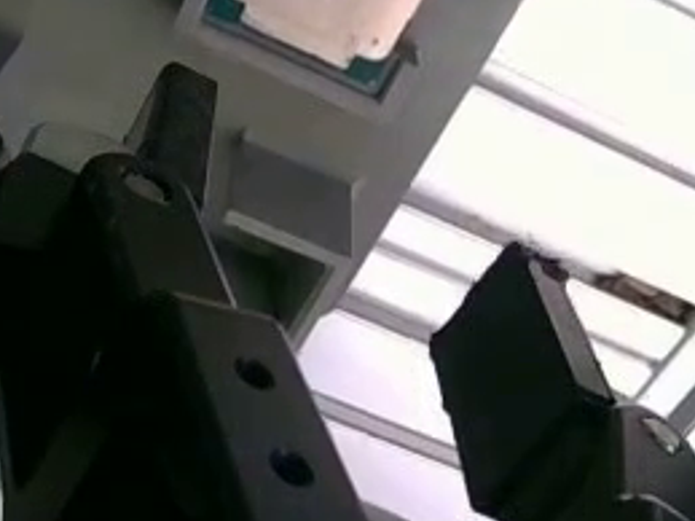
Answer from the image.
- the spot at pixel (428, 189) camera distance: 29.6 centimetres.
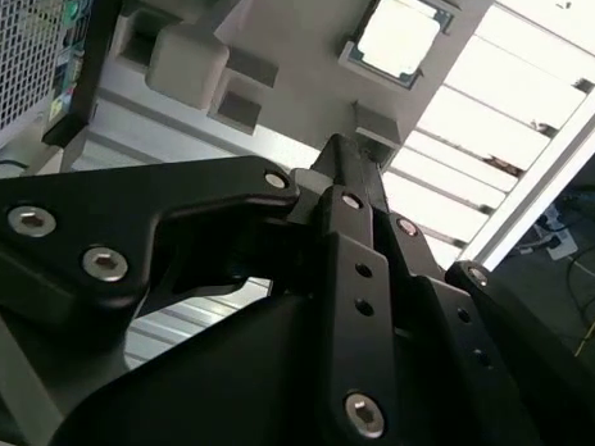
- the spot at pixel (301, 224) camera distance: 11.3 centimetres.
